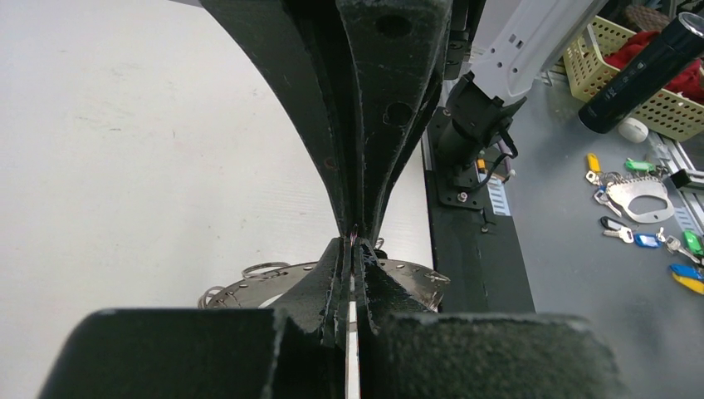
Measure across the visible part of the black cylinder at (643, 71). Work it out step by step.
Physical span ≈ 6.6 cm
Edges: (632, 59), (659, 88)
Apparent span = sqrt((659 - 632)^2 + (88 - 59)^2) = 40 px
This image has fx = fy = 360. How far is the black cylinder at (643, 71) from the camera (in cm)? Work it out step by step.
Distance = focal length * physical span / apparent span = 360 * 6.6 / 40 = 59.4 cm
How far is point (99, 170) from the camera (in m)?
0.41
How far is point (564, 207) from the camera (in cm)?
56.3
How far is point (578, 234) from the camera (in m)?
0.54
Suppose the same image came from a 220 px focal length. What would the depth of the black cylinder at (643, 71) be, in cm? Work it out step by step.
Distance = focal length * physical span / apparent span = 220 * 6.6 / 40 = 36.3 cm
